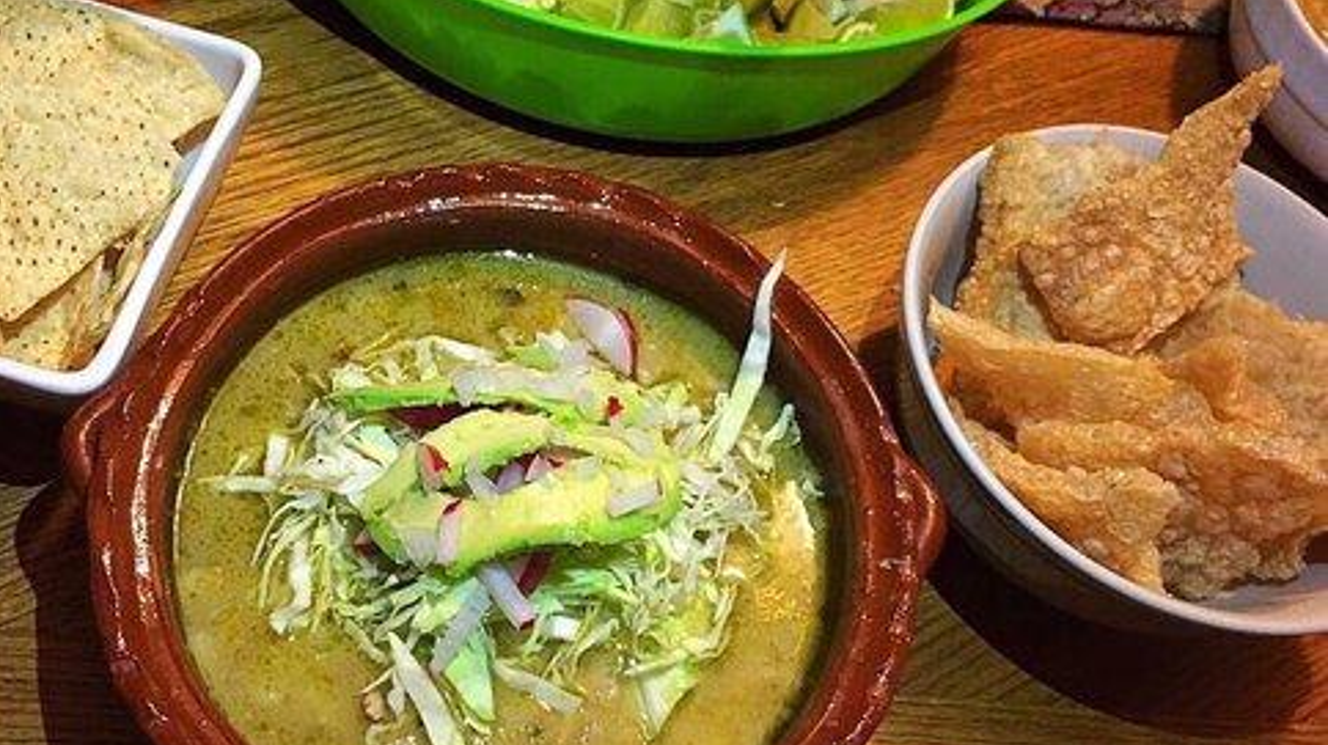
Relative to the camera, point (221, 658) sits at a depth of 19 inches.
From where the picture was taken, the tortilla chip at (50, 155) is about 21 inches away.
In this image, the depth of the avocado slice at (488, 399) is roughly 20 inches.
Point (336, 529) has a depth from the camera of 19 inches.
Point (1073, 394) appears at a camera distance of 21 inches.
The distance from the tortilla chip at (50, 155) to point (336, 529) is 4 inches.
